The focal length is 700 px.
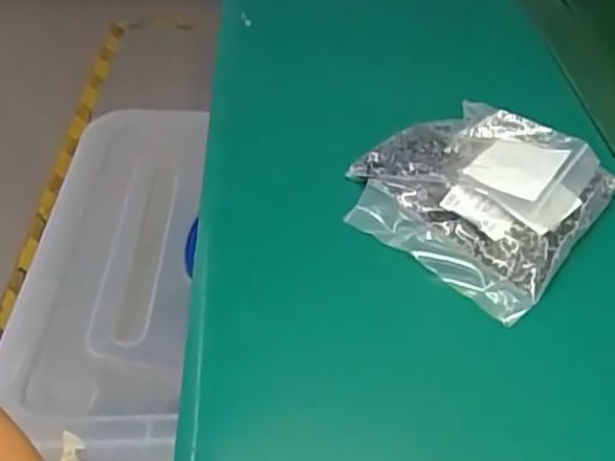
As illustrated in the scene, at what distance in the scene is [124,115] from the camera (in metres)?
1.152

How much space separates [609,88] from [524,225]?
582 mm

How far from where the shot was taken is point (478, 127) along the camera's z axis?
476mm

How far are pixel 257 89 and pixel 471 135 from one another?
3.142 feet

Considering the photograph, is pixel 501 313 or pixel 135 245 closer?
pixel 501 313

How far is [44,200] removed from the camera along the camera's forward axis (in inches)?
65.36

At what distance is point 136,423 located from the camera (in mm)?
730

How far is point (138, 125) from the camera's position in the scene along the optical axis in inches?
43.08

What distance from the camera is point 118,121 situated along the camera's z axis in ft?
3.745

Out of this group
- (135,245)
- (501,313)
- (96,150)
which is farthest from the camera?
(96,150)

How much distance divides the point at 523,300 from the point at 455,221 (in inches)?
2.58

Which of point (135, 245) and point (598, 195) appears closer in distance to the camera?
point (598, 195)

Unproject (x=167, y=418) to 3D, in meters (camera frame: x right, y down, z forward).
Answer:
(-0.142, 0.193, 0.727)

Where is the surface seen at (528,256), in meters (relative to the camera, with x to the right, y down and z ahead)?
(0.134, 0.015, 0.410)

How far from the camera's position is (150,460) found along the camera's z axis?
2.383ft

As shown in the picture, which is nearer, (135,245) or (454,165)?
(454,165)

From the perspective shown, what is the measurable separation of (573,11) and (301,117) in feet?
2.086

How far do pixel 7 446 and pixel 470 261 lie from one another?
0.260m

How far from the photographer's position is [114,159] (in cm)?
109.5

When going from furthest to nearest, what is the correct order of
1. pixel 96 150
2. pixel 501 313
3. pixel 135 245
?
pixel 96 150, pixel 135 245, pixel 501 313

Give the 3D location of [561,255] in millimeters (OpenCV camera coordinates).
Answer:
(155, 15, 413)

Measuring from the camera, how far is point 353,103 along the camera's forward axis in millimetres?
1259

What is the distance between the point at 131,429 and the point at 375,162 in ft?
1.401
